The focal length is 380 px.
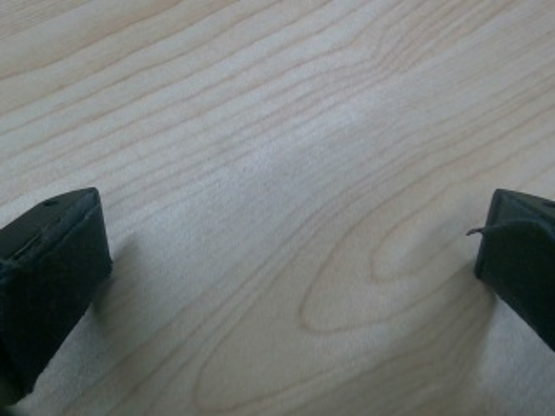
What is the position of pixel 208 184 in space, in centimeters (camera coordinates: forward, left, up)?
(10.9, 2.0, 0.7)

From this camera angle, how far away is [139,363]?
0.296ft

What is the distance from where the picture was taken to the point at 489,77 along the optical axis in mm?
128

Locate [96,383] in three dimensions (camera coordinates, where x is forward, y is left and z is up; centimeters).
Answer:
(8.8, 4.4, -4.2)

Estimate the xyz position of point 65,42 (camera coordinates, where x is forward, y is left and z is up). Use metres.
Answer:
(0.127, 0.074, 0.058)

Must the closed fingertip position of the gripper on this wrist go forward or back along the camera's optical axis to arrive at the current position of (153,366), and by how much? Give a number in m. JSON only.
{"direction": "back", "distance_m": 0.022}

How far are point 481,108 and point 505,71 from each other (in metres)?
0.019

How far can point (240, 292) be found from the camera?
98 mm

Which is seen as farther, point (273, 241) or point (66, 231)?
point (273, 241)

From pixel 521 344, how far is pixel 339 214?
5.5 cm

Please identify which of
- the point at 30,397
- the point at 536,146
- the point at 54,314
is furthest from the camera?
the point at 536,146

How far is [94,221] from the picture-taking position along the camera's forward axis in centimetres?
7.8

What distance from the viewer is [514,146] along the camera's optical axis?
0.118 m

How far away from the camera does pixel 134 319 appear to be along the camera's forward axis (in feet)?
0.309

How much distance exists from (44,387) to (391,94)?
12.8 cm

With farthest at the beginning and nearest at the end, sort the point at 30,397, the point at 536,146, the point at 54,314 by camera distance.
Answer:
1. the point at 536,146
2. the point at 30,397
3. the point at 54,314

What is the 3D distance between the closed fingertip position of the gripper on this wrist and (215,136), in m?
0.035

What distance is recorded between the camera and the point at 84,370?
8.9 cm

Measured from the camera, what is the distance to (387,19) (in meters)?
0.136

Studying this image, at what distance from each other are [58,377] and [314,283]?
0.220 feet

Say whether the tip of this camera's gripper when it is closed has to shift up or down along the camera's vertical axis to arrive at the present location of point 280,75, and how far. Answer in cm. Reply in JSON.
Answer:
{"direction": "up", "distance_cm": 4.6}

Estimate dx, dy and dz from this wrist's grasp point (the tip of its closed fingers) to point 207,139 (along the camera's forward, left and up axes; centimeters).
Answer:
(0.3, 2.7, 2.3)

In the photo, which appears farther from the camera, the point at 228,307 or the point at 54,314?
the point at 228,307

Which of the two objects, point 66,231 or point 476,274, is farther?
point 476,274

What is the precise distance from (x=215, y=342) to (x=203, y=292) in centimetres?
1.3

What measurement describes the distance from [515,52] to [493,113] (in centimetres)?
2.9

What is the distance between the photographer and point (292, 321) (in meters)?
0.095
